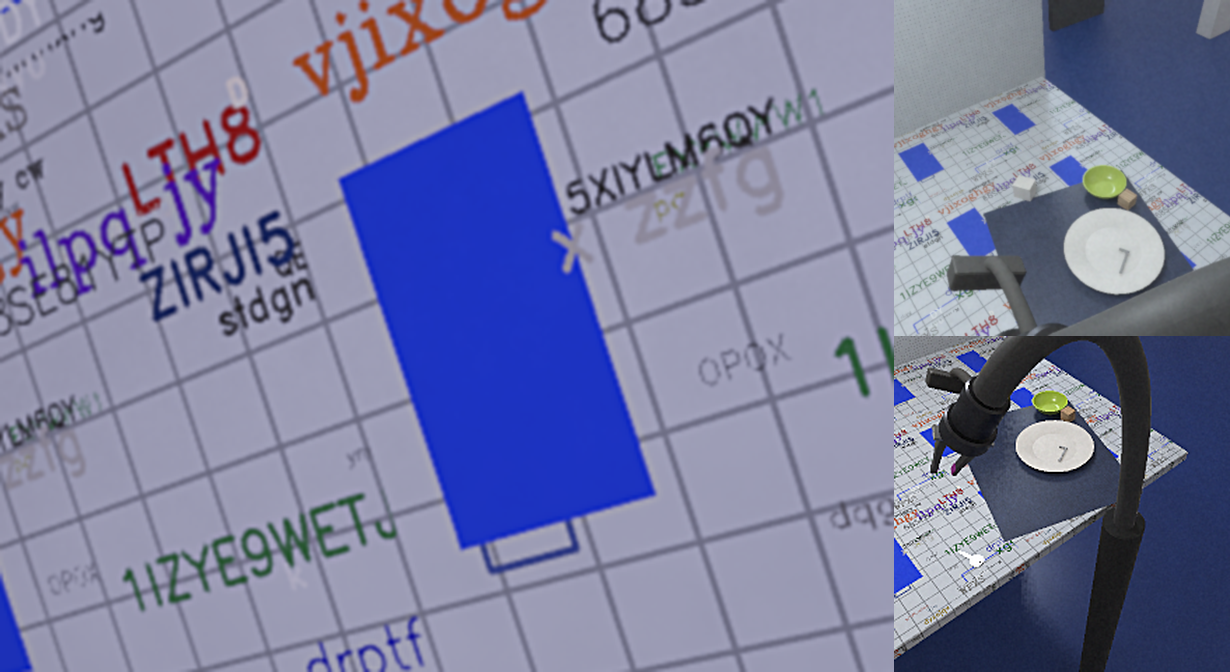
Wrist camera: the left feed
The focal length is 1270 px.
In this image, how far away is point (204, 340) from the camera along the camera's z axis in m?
0.433

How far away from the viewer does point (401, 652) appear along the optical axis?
1.330 ft

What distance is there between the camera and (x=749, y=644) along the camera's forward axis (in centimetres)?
34.7

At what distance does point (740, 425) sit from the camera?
1.127ft

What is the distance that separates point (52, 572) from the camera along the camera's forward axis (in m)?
0.480

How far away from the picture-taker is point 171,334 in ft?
1.443

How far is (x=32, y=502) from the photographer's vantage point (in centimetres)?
48.1
